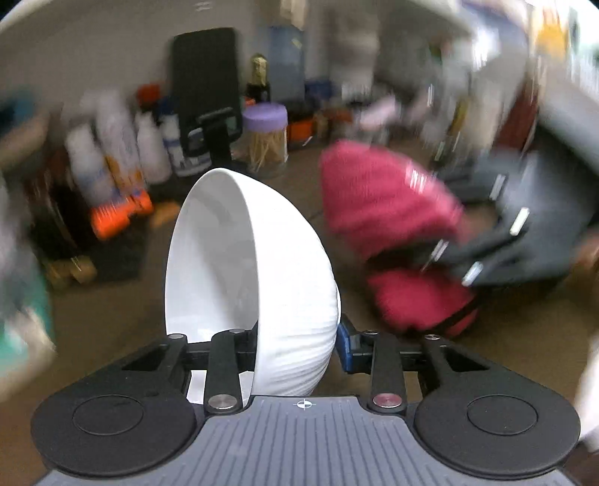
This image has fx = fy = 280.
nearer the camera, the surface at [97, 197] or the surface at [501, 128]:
The surface at [97, 197]
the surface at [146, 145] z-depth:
23.3 cm
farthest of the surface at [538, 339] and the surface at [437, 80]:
The surface at [437, 80]
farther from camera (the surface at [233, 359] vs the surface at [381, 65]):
The surface at [381, 65]
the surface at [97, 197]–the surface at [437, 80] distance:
50.7 cm
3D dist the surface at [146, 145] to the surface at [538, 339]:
41.7 cm
